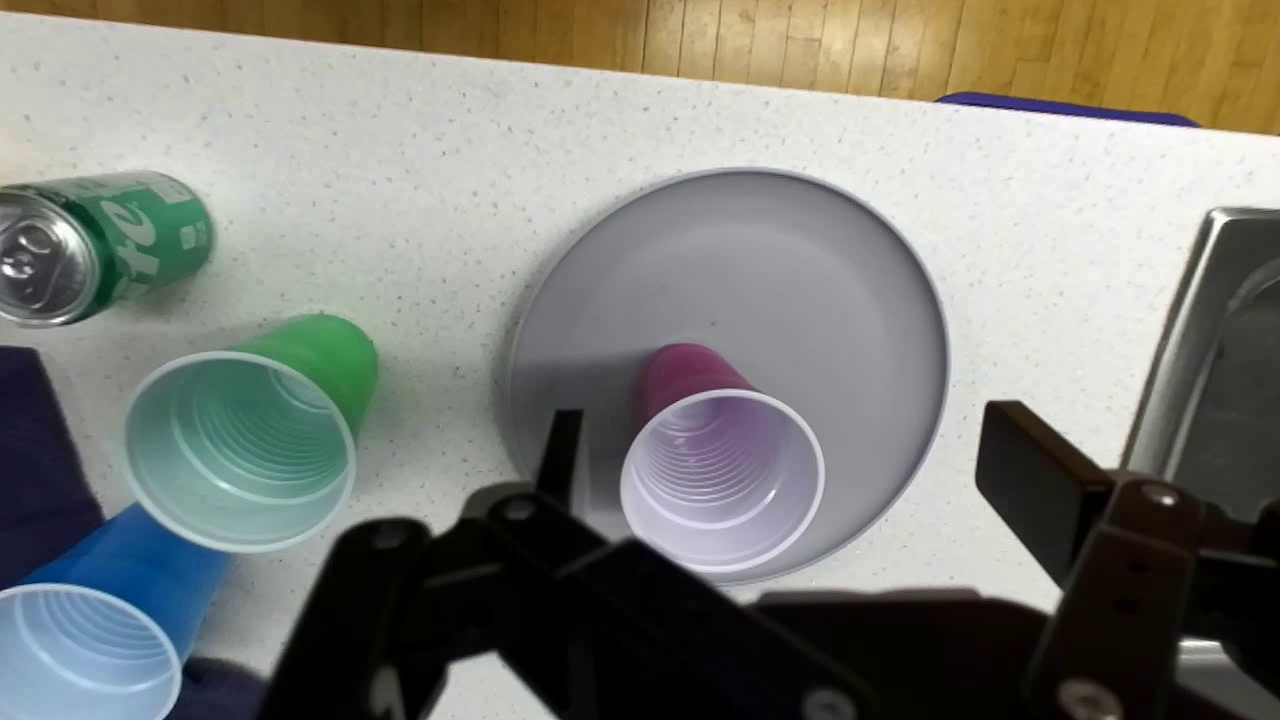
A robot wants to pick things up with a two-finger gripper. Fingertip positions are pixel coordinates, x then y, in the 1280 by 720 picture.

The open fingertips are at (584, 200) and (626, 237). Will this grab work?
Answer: Yes

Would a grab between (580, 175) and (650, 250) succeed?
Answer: Yes

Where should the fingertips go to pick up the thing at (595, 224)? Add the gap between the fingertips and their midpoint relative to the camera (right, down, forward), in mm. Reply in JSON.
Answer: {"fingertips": [[550, 225], [591, 263]], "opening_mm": 30, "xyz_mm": [-41, -63, 402]}

